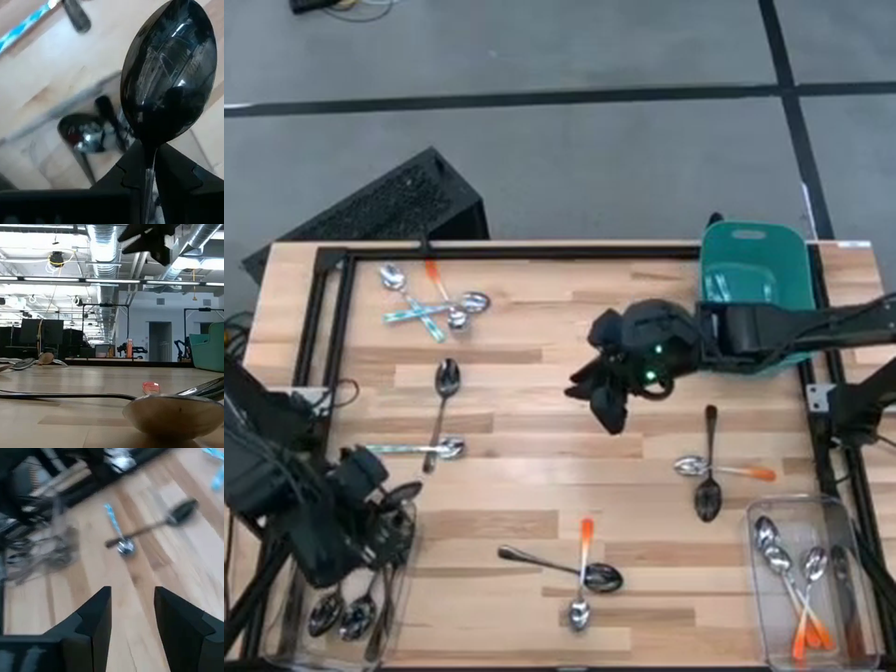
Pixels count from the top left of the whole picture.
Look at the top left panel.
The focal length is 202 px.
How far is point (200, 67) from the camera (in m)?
0.09
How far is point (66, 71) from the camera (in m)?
0.23
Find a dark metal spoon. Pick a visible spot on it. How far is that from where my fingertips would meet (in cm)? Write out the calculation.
Where the fingertips would meet: at (150, 149), depth ≈ 11.0 cm
Dark metal spoon: at (168, 74), depth ≈ 8.8 cm
Forward = object depth - fingertip depth = 8.8 - 11.0 = -2.2 cm
Right of the fingertips ≈ 0.6 cm
Down from the fingertips ≈ -3.6 cm
Total distance = √(forward² + right² + down²) = √((-2.2)² + 0.6² + (-3.6)²) = 4.3 cm
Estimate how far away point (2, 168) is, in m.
0.23
